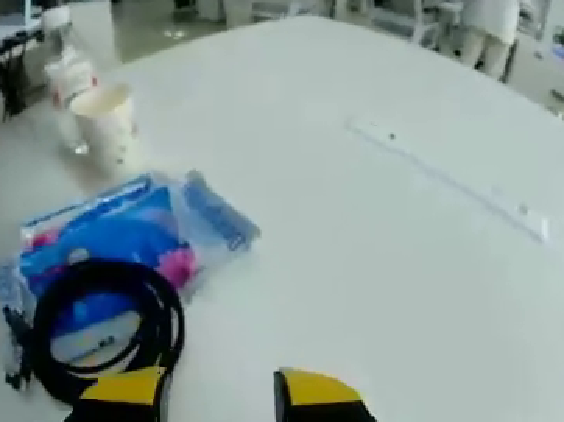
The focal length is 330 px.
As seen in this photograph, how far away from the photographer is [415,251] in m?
0.27

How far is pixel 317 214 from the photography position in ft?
0.96

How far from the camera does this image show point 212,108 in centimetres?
42.2

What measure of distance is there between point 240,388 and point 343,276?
0.374ft

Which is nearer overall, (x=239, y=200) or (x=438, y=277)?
(x=438, y=277)

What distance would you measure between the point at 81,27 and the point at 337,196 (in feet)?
6.05

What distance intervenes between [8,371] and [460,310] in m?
0.35

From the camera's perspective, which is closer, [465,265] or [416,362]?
[416,362]

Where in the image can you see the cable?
(97, 324)

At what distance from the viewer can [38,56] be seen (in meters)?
1.23

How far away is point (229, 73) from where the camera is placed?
1.697 feet

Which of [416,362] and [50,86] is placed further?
[50,86]

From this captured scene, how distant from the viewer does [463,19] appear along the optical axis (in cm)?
199.6

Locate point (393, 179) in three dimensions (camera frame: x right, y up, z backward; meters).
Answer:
(0.121, 0.033, -0.341)

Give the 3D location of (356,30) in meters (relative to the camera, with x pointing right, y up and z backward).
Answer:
(0.237, 0.514, -0.839)

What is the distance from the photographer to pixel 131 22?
3.42 metres

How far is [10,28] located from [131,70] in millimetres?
251

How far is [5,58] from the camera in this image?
103.5cm

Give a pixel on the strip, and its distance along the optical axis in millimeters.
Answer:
(447,179), 354 millimeters
